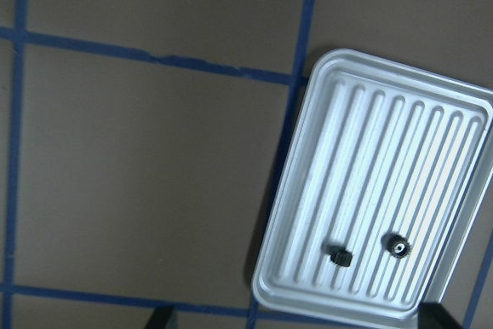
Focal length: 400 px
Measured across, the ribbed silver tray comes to 0.199 metres.
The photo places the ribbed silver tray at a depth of 0.379 metres.
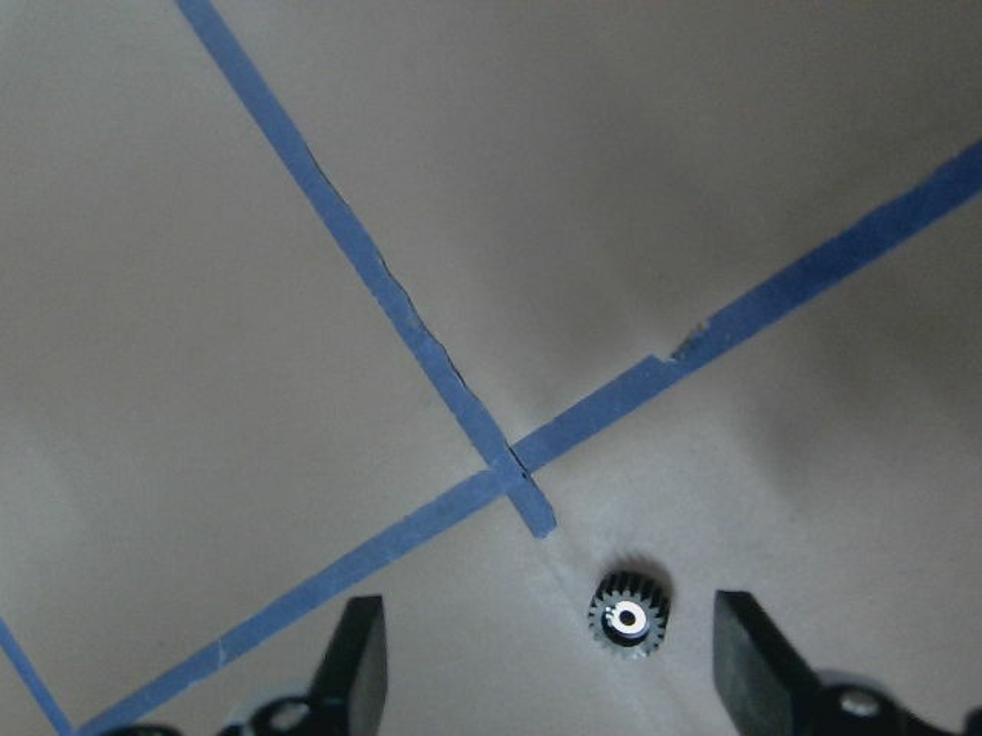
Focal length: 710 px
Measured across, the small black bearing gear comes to 0.021 metres.
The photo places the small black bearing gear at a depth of 0.202 metres.
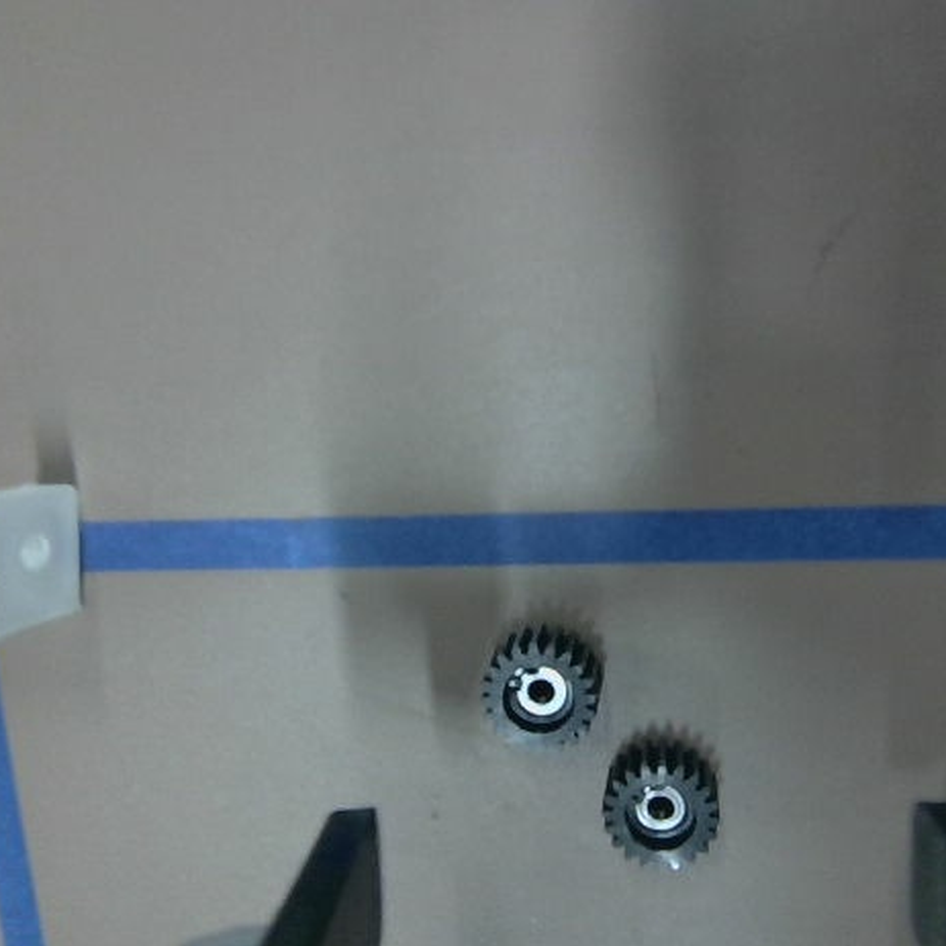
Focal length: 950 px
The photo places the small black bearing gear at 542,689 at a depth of 0.176 metres.
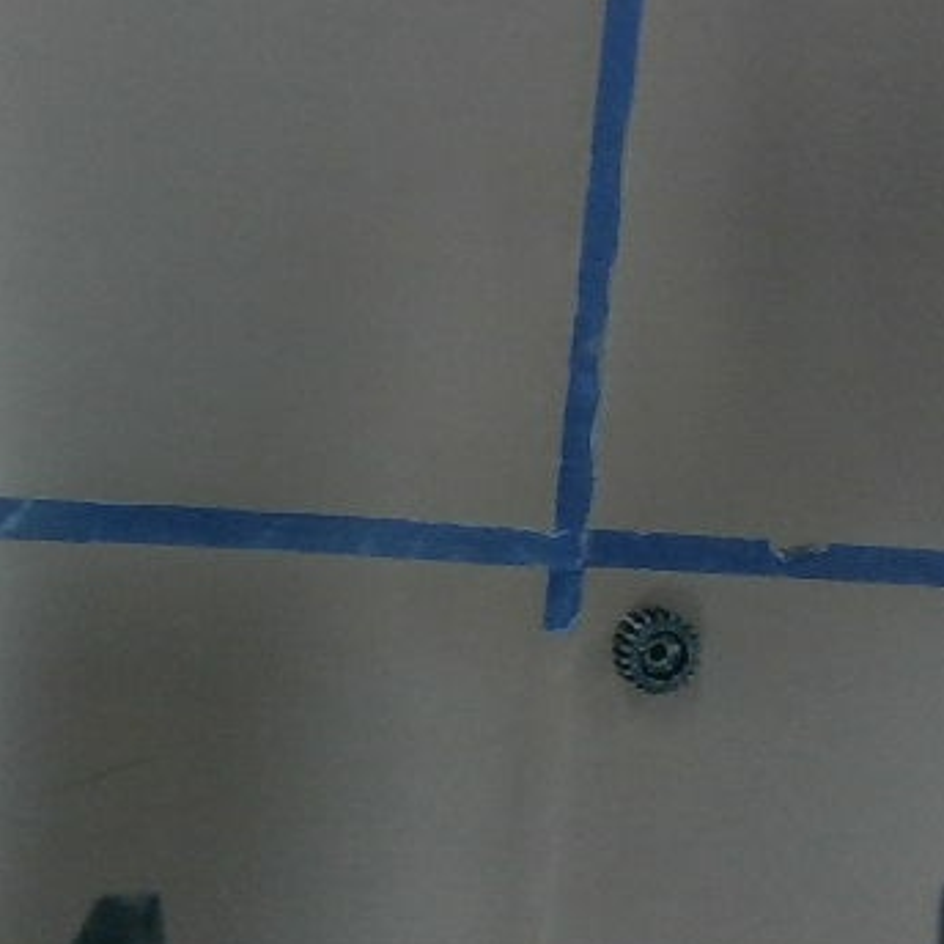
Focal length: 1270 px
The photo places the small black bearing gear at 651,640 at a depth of 0.335 metres.
